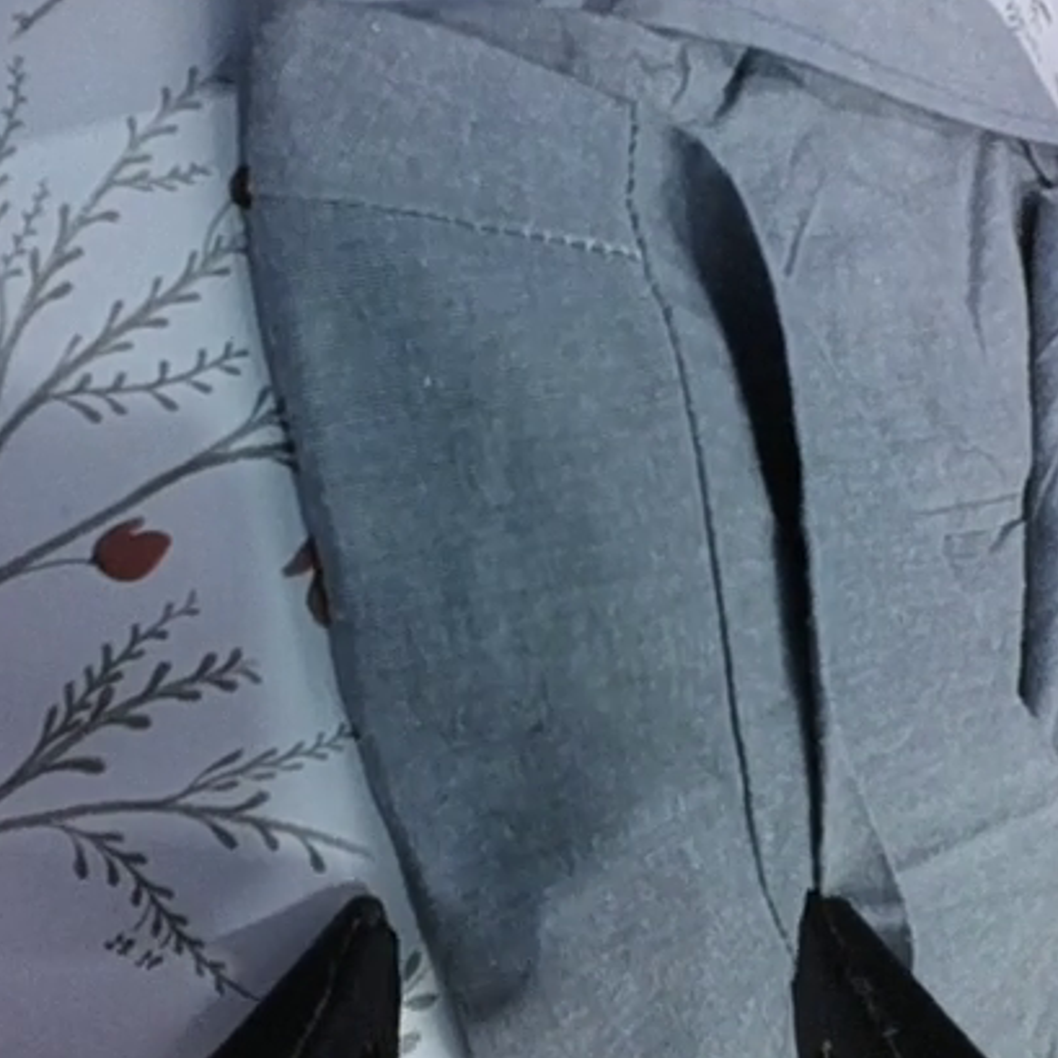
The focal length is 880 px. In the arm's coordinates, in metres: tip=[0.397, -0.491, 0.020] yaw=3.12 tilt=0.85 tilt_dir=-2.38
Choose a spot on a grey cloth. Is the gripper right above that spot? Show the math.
Grey cloth: pixel (710, 322)
Going straight down, the gripper lands at: (560, 921)
Offset right in the picture ≈ 0.025 m
Offset up in the picture ≈ 0.079 m
Picture right, in the arm's axes = (cos(yaw), sin(yaw)) = (cos(3.12), sin(3.12)) = (-1.000, 0.022)
Picture up, in the arm's axes = (-sin(yaw), cos(yaw)) = (-0.022, -1.000)
Move = offset right * picture right + offset up * picture up = 0.025 * (-1.000, 0.022) + 0.079 * (-0.022, -1.000) = (-0.027, -0.078) m
Goal = tip + move = (0.397, -0.491) + (-0.027, -0.078) = (0.370, -0.569) m
Distance to move = sqrt((-0.027)^2 + (-0.078)^2) = 0.083 m
Lined up (within 0.02 m)? 0.083 >= 0.02, so no
